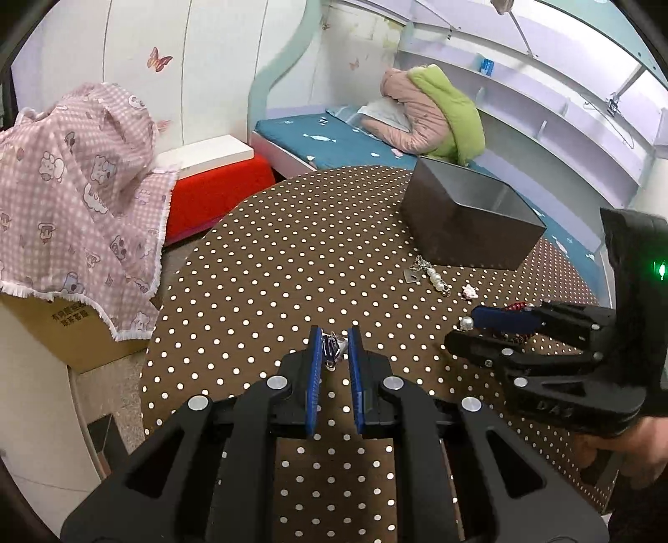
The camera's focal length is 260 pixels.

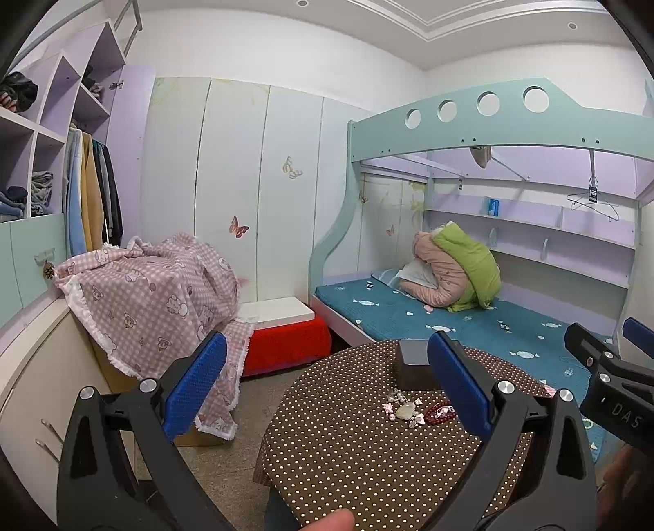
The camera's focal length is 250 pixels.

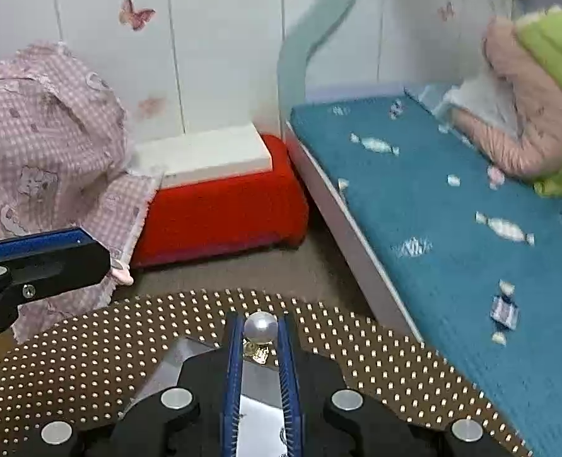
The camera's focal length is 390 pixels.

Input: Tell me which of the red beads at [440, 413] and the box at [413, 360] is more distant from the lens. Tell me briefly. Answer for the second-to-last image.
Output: It's the box.
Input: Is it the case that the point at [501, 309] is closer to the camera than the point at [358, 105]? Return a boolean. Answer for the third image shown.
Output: True
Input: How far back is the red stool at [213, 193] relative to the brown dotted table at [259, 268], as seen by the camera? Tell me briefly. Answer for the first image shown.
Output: Looks like 32.2 inches.
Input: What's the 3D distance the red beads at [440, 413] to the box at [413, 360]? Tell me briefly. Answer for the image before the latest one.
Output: It comes to 4.6 inches.
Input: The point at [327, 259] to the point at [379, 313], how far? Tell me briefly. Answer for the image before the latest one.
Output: My estimate is 22.9 inches.
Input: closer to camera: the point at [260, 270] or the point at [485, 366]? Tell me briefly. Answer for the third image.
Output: The point at [485, 366], by the look of it.
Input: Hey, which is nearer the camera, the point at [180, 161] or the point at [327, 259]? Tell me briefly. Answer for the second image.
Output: The point at [180, 161], I think.
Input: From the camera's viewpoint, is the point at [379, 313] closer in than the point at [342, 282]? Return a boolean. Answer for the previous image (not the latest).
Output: True
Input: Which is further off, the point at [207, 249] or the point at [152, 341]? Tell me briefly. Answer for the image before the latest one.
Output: The point at [207, 249], by depth.
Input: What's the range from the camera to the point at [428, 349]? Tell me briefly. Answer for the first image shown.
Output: 6.5 inches, roughly.
